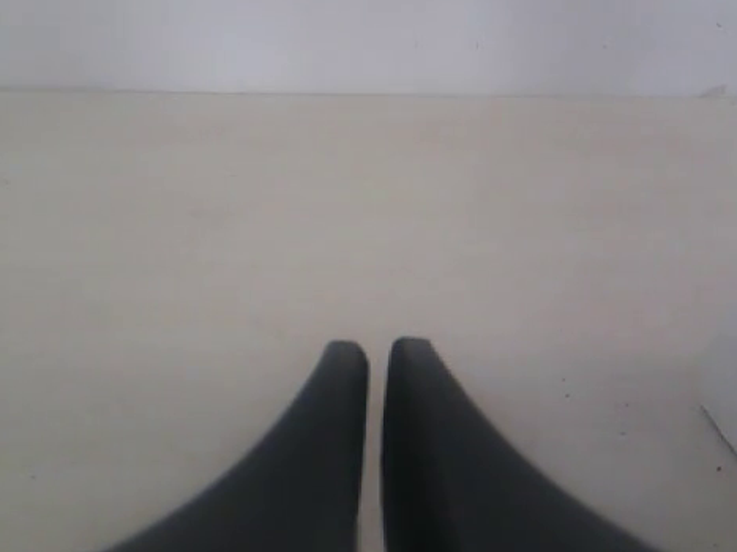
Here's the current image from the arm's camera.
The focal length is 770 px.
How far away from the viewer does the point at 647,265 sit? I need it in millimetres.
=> Somewhere near 467 millimetres.
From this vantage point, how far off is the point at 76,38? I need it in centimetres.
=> Around 58.6 centimetres.
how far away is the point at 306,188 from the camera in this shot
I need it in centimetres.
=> Roughly 52.0 centimetres.
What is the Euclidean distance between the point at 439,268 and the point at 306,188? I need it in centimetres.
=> Close to 11.8 centimetres.
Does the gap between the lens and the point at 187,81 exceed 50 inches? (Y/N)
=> N
